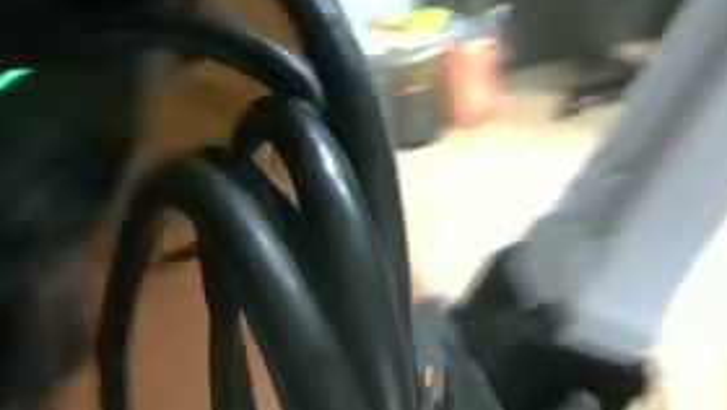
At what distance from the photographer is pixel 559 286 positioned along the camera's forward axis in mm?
353

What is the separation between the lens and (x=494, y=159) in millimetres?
2435

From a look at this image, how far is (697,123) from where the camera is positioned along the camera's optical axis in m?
0.316

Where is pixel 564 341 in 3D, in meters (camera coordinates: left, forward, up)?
(-0.083, 0.352, -0.056)

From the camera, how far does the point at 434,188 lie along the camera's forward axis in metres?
2.339

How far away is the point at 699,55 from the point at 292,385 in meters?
0.290

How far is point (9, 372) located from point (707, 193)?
0.256 metres

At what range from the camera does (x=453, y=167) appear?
2.427m

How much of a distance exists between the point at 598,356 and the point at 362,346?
0.994 feet

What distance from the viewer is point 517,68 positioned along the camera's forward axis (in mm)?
2857

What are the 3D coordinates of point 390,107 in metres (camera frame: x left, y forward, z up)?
(-0.082, 2.467, 0.289)

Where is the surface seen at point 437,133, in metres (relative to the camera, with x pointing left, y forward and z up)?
(-0.229, 2.571, 0.222)

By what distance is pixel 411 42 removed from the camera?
2.416 metres

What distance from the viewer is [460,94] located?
2.539 meters

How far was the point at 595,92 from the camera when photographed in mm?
2736
